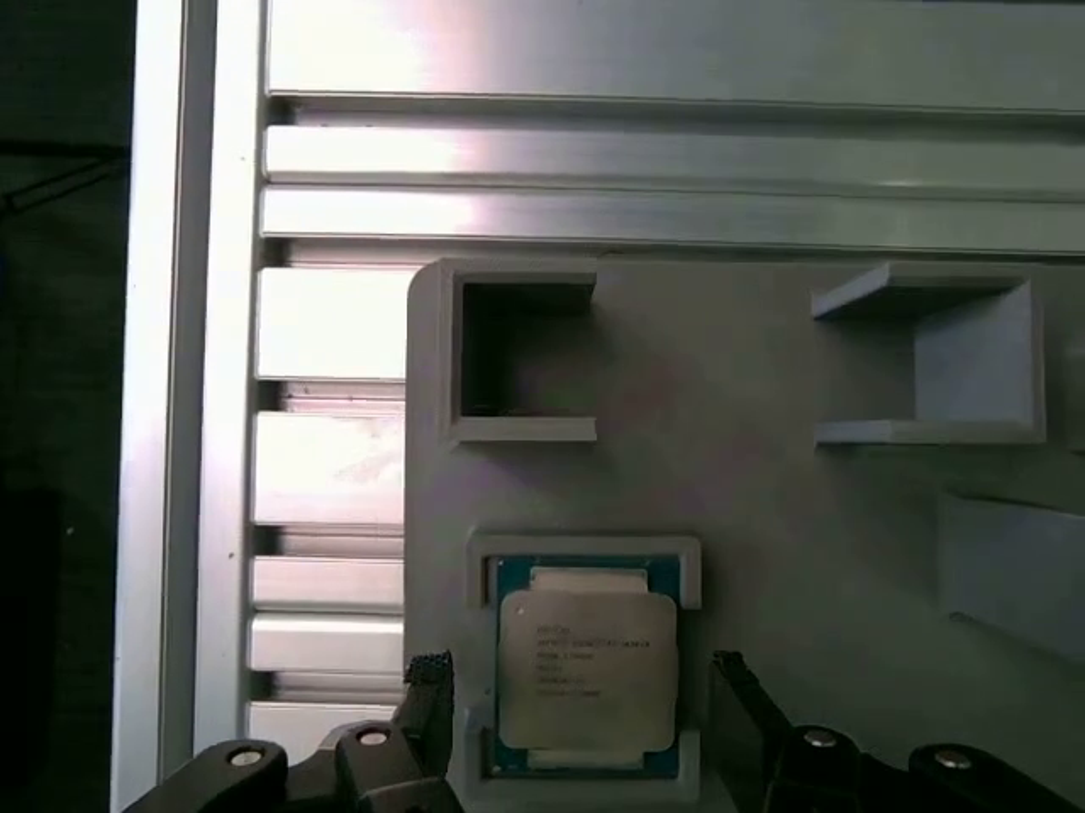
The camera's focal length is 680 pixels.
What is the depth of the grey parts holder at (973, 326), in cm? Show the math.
Physical size: about 3.8 cm
Edges: (927, 264), (930, 443)
Size in the image = sqrt((930 - 927)^2 + (443 - 264)^2) = 179 px
Distance from the camera = focal length * physical size / size in the image = 680 * 3.8 / 179 = 14.4 cm
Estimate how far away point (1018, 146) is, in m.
0.19
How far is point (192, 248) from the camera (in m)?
0.19
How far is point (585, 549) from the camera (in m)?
0.17
